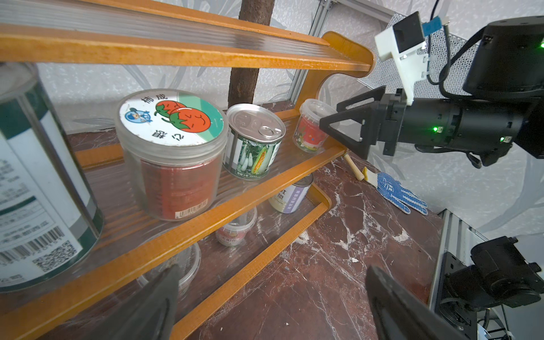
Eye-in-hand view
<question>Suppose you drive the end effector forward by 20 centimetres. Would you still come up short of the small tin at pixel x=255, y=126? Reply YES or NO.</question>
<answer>NO</answer>
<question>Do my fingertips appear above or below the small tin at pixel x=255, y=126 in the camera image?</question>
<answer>Below</answer>
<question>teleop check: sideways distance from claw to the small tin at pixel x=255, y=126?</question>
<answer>Left by 1.8 centimetres</answer>
